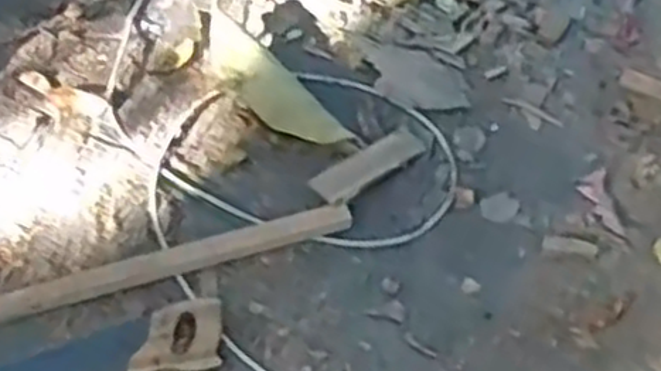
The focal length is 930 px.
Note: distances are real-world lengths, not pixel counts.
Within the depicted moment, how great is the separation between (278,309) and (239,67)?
491 mm

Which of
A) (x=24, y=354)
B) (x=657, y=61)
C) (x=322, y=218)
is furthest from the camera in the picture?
(x=657, y=61)

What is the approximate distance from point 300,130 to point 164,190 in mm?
278

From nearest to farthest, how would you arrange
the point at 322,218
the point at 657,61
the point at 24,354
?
1. the point at 24,354
2. the point at 322,218
3. the point at 657,61

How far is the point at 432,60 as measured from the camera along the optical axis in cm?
190.3

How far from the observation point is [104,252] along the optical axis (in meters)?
1.581

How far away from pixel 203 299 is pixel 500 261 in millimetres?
518

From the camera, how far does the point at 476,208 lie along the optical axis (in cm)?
170.9

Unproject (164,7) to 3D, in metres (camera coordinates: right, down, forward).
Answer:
(-0.349, -0.375, 1.917)

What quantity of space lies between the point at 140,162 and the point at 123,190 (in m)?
0.075

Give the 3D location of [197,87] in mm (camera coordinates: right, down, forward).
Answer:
(-261, -192, 1794)

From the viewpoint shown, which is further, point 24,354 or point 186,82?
point 186,82

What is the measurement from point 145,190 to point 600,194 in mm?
825

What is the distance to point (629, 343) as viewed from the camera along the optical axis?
1.570m

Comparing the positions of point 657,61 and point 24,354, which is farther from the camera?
point 657,61

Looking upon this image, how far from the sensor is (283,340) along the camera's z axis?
1.555 metres

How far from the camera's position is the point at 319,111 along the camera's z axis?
68.69 inches

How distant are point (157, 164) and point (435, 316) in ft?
1.884

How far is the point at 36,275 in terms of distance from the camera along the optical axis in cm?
155.1

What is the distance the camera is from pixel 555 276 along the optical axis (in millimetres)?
1633

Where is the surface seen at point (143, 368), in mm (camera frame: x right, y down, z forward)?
(-301, 295, 1487)

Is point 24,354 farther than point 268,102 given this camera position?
No

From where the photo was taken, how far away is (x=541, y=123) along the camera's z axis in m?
1.842
